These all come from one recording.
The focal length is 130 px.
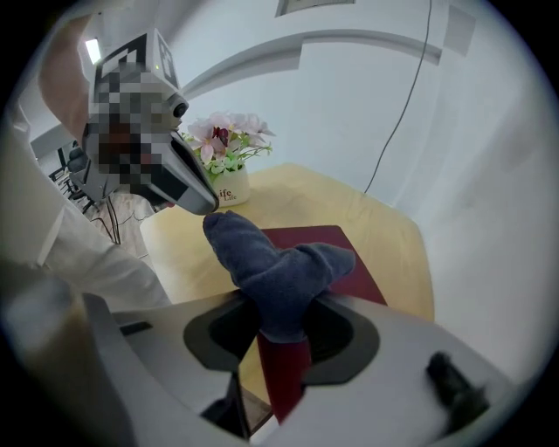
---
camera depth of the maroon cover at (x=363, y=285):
5.6 in
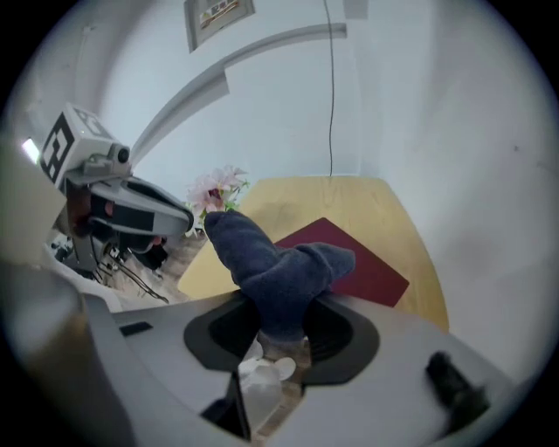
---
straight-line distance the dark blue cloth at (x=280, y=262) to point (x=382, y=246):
11.8 in
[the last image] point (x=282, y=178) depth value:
25.7 in
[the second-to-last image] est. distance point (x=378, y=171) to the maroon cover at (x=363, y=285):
23.9 in
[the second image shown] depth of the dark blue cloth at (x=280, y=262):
3.6 in
